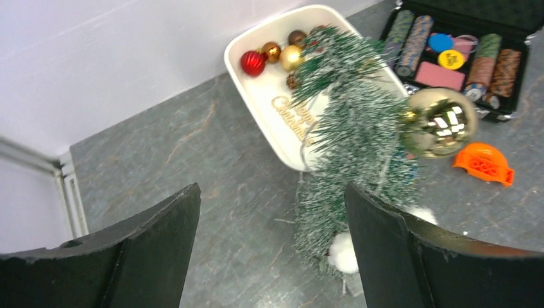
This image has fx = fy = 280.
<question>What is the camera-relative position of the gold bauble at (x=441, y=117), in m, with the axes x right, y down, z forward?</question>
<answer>(0.119, -0.028, 0.200)</answer>
